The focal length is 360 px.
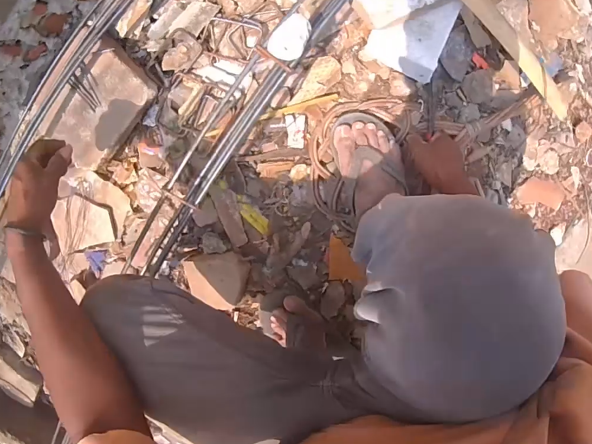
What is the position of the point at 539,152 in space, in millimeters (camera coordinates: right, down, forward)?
(505, -137, 621)

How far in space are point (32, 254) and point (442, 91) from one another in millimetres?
643

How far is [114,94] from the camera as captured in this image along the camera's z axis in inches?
18.77

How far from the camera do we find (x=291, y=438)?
0.364 meters

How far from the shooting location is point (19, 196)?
0.307 meters

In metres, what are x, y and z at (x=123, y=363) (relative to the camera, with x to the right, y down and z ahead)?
(-0.179, 0.148, 0.325)

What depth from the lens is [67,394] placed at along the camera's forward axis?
262 millimetres

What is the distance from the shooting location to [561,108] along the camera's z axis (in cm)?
43.5

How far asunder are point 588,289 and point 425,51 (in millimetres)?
372

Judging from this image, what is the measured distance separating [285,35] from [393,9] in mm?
148

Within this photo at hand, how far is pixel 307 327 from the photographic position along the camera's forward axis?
0.658 meters

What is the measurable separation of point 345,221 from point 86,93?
0.484 metres

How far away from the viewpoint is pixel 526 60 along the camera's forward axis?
16.21 inches

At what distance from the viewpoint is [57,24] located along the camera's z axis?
1.372ft

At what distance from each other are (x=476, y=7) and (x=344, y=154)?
0.981ft

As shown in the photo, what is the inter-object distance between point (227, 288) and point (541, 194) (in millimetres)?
684

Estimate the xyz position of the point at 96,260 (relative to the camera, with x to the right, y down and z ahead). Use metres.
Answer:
(-0.393, 0.080, 0.638)

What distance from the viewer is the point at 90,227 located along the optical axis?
0.601 metres
